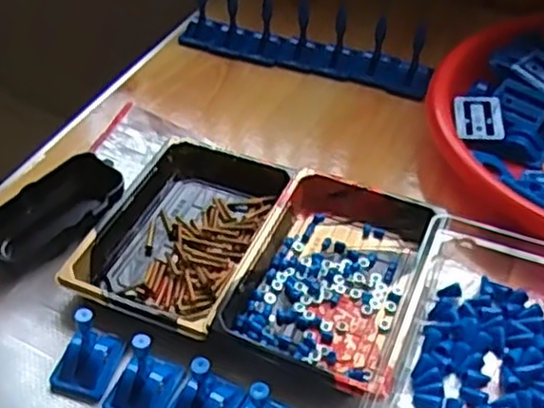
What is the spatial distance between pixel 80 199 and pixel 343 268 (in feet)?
0.64

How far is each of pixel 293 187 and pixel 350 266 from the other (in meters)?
0.07

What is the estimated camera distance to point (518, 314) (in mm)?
460

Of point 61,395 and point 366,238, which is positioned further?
point 366,238

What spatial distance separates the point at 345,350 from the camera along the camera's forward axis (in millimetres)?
440

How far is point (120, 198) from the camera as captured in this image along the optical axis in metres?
0.51

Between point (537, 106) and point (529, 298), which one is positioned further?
point (537, 106)

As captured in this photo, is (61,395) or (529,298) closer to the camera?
(61,395)

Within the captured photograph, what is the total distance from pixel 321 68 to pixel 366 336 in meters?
0.30

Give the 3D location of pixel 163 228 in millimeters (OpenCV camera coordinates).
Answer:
(-78, 18, 512)

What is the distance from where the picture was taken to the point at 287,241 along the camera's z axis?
502 mm

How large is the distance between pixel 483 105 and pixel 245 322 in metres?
0.28

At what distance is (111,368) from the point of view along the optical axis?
0.42 m

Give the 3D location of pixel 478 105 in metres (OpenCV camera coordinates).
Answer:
(0.165, -0.079, 0.591)

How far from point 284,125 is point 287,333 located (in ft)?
0.73

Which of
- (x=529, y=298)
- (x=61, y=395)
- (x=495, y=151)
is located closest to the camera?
(x=61, y=395)

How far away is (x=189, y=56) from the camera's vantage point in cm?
69.3

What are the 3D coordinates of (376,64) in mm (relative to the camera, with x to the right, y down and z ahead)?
(93, -125, 654)

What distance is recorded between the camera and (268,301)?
461 mm

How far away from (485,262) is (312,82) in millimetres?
246

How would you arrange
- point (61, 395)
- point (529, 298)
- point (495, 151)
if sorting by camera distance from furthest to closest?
point (495, 151) → point (529, 298) → point (61, 395)

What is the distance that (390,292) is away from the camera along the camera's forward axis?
0.47 m

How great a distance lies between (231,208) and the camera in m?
0.53
